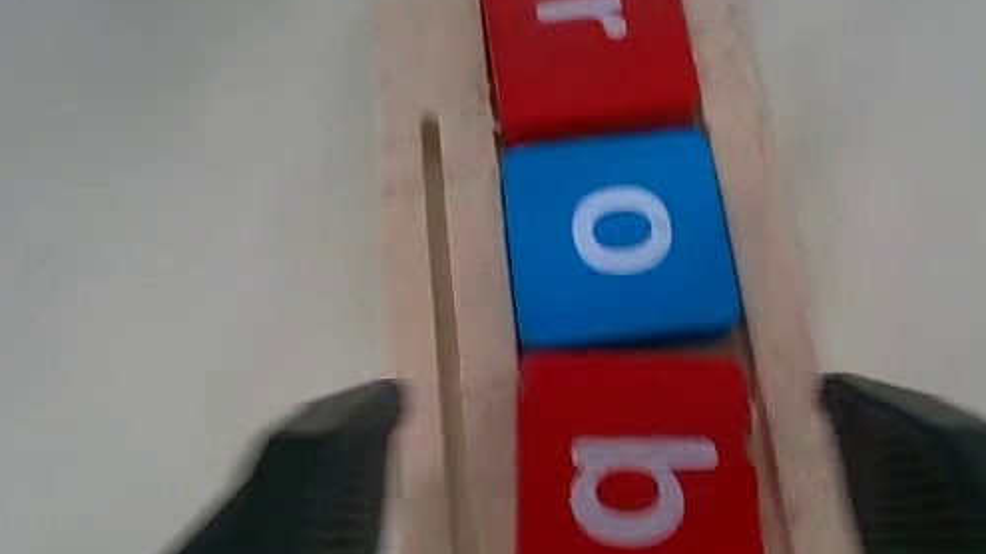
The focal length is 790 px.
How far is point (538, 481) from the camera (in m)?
0.103
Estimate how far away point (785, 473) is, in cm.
11.2
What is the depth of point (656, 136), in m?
0.121
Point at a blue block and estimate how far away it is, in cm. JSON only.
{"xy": [620, 258], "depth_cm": 11.4}
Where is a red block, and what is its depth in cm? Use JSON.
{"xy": [638, 507], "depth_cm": 10.1}
